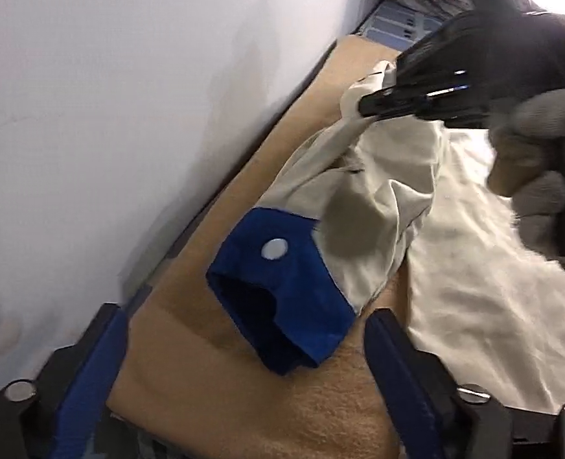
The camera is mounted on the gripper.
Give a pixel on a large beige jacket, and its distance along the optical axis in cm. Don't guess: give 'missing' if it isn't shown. [531, 317], 30.8 centimetres
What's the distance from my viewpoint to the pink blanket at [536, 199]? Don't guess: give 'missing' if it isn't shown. missing
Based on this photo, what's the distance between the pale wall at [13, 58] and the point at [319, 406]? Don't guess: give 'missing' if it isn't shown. 24.5 centimetres
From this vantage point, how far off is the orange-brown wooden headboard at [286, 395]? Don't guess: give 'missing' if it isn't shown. missing
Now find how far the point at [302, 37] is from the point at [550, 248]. 41.1 centimetres
